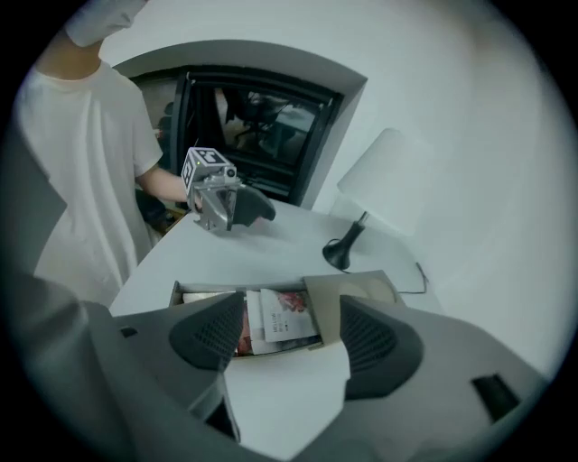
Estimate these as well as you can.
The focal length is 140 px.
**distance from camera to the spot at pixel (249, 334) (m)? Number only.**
0.169

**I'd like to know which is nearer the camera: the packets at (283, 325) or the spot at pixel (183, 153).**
packets at (283, 325)

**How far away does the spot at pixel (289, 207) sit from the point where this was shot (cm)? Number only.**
59.8

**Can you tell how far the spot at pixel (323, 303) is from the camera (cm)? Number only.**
20.5

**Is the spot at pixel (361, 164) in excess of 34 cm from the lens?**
No

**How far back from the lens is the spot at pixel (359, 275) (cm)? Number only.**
27.7

